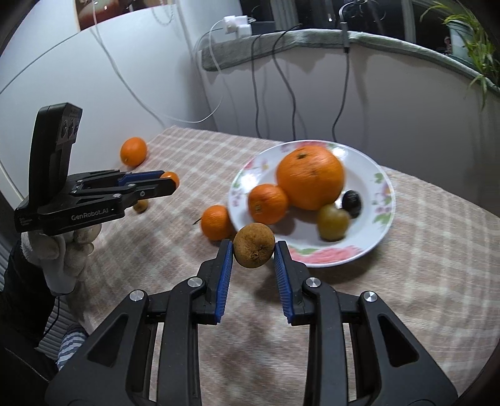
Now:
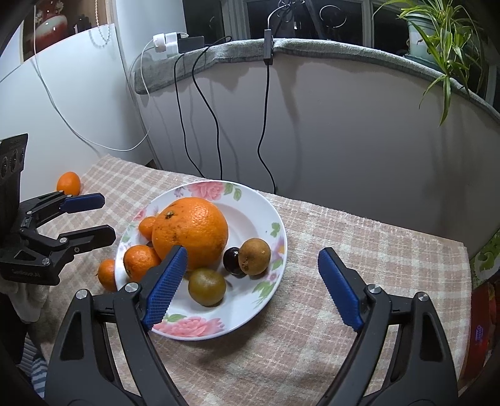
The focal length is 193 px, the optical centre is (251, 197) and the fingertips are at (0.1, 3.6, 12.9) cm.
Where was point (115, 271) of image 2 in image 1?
[229, 214]
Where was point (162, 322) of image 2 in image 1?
[297, 255]
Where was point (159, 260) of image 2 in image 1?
[288, 196]
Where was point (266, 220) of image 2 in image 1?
[369, 172]
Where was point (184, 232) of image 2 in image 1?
[322, 168]
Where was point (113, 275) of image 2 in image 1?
[226, 218]
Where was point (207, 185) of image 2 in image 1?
[311, 143]
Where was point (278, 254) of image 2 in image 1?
[386, 195]
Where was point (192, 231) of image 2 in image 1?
[327, 168]
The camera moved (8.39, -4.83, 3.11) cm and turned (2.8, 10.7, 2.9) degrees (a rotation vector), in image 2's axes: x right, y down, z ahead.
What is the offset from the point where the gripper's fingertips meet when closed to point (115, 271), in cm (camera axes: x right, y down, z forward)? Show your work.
Same point in image 1: (229, 214)
Lens distortion: too large to triangulate
Depth ≈ 14.7 cm
Right of the camera ≈ -13.7 cm
Down from the camera ≈ 7.5 cm
Offset = (right, down, depth) - fingertips = (-13.7, 7.5, 14.7) - (0.1, 3.6, 12.9) = (-13.8, 3.9, 1.8) cm
Is that point where the fingertips would close? no
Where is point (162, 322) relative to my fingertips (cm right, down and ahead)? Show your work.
Same point in image 1: (297, 255)
Lens distortion: too large to triangulate
Depth ≈ 12.1 cm
Right of the camera ≈ -7.3 cm
Down from the camera ≈ 10.2 cm
Offset = (right, down, depth) - fingertips = (-7.3, 10.2, 12.1) - (0.1, 3.6, 12.9) = (-7.4, 6.6, -0.8) cm
Is that point where the fingertips would close? no
